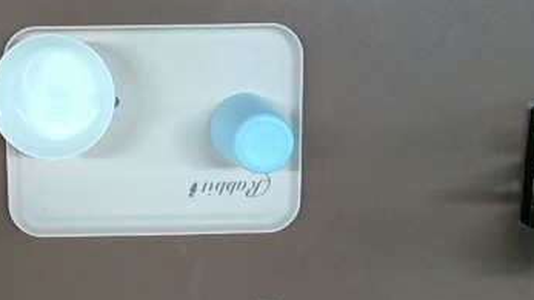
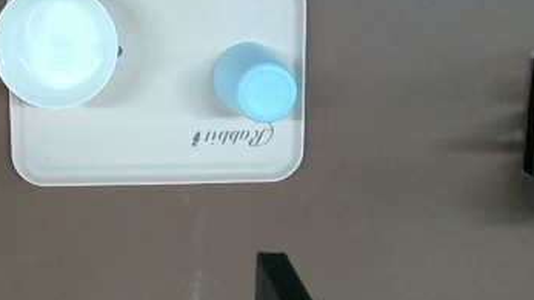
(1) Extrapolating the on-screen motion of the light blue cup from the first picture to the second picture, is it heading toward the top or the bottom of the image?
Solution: the top
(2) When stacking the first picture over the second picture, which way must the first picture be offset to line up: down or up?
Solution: up
